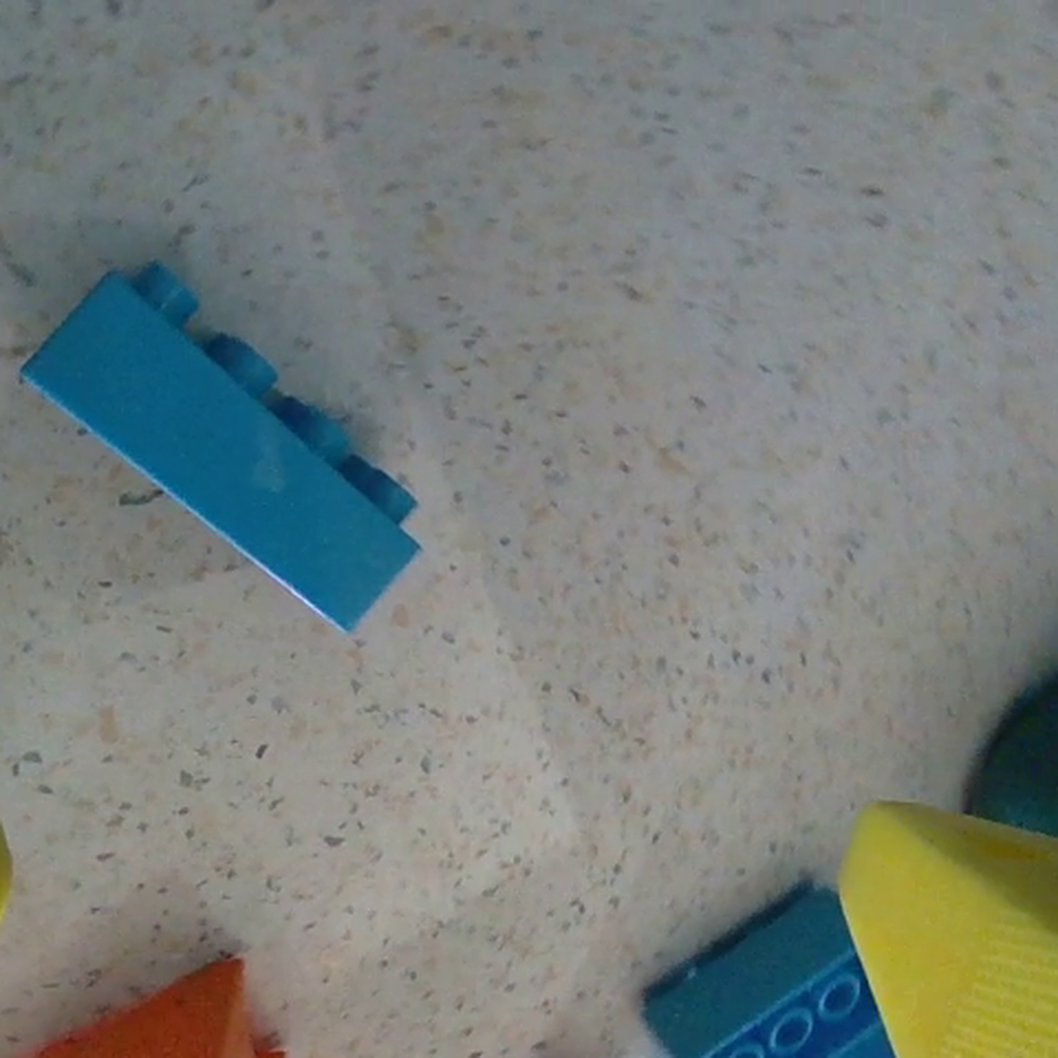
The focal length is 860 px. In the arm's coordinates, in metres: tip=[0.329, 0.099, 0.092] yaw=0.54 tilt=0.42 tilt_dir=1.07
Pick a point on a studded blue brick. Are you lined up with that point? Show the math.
Studded blue brick: at (763, 999)
Where the gripper would land: (271, 601)
Error right in the picture ≈ 0.114 m
Error up in the picture ≈ -0.113 m
Picture right, in the arm's axes = (cos(yaw), sin(yaw)) = (cos(0.54), sin(0.54)) = (0.858, 0.514)
Picture up, in the arm's axes = (-sin(yaw), cos(yaw)) = (-0.514, 0.858)
Move = error right × picture right + error up × picture up = 0.114 × (0.858, 0.514) + (-0.113) × (-0.514, 0.858) = (0.156, -0.038) m
New position = tip + move = (0.329, 0.099) + (0.156, -0.038) = (0.485, 0.061) m
Distance to move = √(0.156² + (-0.038)²) = 0.161 m
Lined up (within 0.02 m)? 0.161 ≥ 0.02, so no
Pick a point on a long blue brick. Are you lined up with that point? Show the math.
Long blue brick: at (223, 448)
Where the gripper would land: (271, 601)
Error right in the picture ≈ -0.011 m
Error up in the picture ≈ 0.036 m
Picture right, in the arm's axes = (cos(yaw), sin(yaw)) = (cos(0.54), sin(0.54)) = (0.858, 0.514)
Picture up, in the arm's axes = (-sin(yaw), cos(yaw)) = (-0.514, 0.858)
Move = error right × picture right + error up × picture up = -0.011 × (0.858, 0.514) + 0.036 × (-0.514, 0.858) = (-0.028, 0.025) m
New position = tip + move = (0.329, 0.099) + (-0.028, 0.025) = (0.301, 0.124) m
Distance to move = √((-0.028)² + 0.025²) = 0.038 m
Lined up (within 0.02 m)? 0.038 ≥ 0.02, so no
